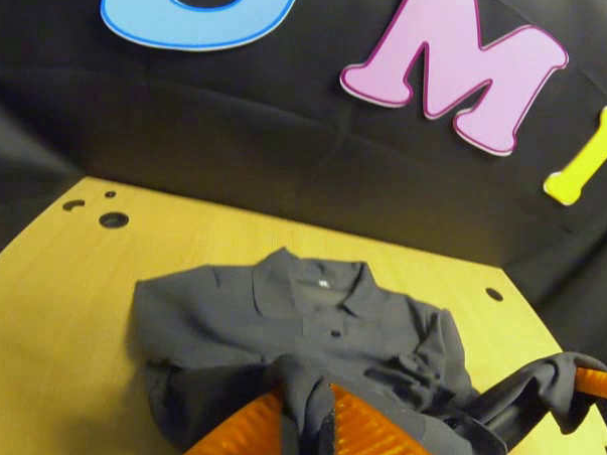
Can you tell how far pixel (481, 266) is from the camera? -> roughly 75.5 centimetres
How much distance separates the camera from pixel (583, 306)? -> roughly 59.0 centimetres
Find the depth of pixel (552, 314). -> roughly 64.4 centimetres
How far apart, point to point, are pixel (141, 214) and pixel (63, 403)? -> roughly 40.2 centimetres
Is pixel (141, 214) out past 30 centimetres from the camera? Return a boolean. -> true
